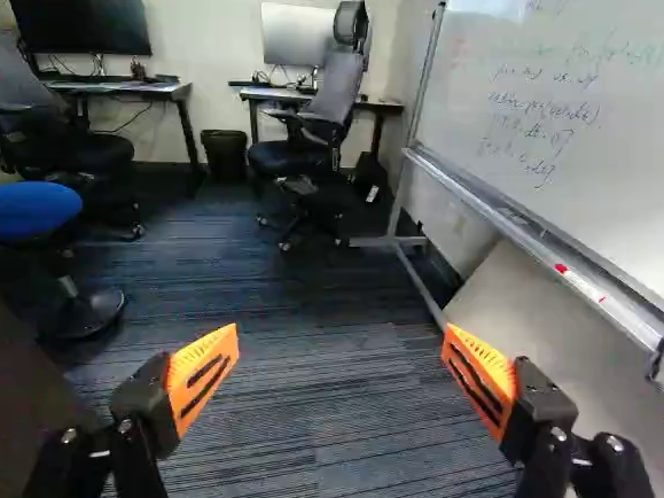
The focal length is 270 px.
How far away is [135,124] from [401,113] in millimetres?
2327

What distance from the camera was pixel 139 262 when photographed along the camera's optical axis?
158.6cm

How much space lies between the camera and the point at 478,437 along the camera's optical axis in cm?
94.0

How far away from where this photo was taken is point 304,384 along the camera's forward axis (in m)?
1.061

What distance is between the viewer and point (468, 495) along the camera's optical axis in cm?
79.4

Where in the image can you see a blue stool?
[20, 211]

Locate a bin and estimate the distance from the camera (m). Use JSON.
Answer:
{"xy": [225, 156], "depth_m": 2.543}

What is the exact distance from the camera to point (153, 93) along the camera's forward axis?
1871 mm

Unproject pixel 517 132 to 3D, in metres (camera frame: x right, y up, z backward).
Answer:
(0.537, 0.335, -0.803)

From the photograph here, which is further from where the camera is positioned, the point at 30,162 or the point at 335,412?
the point at 30,162

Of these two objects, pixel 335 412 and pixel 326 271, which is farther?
pixel 326 271

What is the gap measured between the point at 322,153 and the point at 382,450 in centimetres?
154.1

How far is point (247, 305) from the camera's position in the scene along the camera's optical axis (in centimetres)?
138.6

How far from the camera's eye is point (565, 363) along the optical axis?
0.801 metres

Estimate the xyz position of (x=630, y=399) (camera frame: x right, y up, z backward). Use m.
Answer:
(0.747, -0.376, -0.626)

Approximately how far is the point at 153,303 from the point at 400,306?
4.170 feet

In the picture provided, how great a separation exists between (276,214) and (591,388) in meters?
2.029

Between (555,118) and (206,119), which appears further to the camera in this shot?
(206,119)

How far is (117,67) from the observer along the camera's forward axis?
221.8 cm
